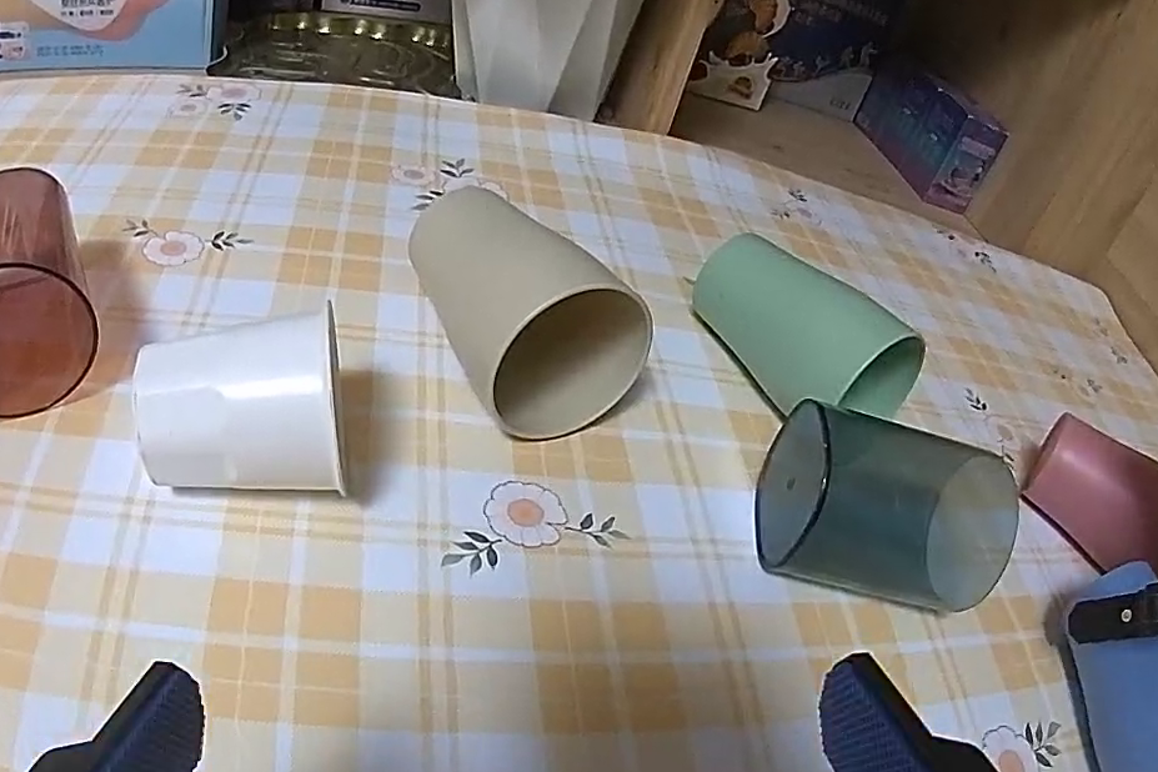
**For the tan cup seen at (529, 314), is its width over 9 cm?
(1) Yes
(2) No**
2

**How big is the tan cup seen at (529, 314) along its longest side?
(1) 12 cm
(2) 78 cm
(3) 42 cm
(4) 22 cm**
1

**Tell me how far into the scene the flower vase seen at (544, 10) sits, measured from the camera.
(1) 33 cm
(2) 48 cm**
2

